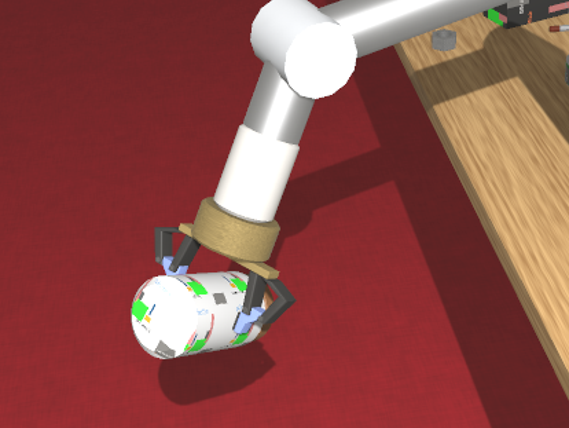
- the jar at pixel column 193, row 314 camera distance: 0.80 m
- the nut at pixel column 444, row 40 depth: 1.44 m
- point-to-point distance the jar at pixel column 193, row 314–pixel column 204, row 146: 1.84 m
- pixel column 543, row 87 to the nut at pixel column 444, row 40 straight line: 0.17 m
